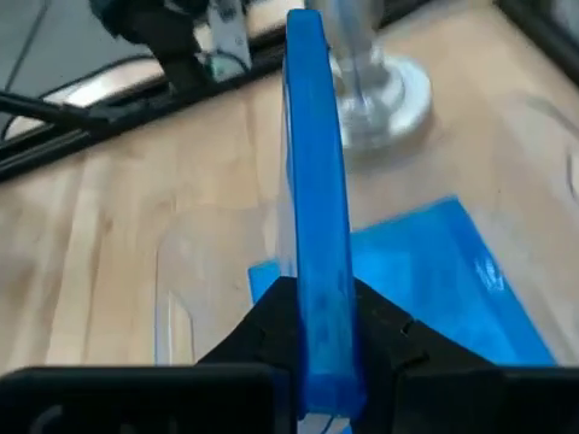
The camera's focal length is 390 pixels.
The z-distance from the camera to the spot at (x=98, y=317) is 36.9cm.
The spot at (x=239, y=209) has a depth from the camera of 39.0cm.
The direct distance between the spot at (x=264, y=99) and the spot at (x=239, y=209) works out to 15.6cm.
